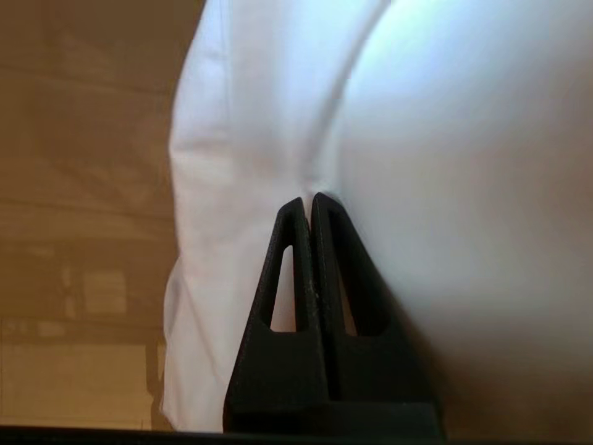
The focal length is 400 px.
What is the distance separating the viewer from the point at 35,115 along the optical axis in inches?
23.51

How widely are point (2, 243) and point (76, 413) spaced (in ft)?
1.161

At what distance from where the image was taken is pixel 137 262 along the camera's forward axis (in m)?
0.685

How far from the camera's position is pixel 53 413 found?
72.7cm

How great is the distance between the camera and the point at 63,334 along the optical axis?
69.3 centimetres

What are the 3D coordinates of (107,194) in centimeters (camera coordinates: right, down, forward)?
(-31.5, -4.6, 64.8)

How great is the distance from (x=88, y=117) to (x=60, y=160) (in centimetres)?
8.4

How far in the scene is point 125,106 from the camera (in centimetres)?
61.9

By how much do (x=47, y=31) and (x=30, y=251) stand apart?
0.349 m

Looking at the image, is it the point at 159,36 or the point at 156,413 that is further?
the point at 156,413

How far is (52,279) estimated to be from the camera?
66.5cm

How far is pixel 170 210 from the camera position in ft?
2.204

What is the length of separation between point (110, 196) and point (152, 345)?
28.7 cm

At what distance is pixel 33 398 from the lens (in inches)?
28.07

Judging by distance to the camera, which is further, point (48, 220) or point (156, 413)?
point (156, 413)

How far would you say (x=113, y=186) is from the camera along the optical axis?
646mm

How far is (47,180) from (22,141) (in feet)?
0.223

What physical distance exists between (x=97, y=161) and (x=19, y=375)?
0.427 meters

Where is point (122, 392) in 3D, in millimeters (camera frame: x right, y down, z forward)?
(-334, 326, 741)

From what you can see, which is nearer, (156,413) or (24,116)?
(24,116)

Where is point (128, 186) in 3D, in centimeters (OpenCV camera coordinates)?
(-28.1, -6.0, 65.1)
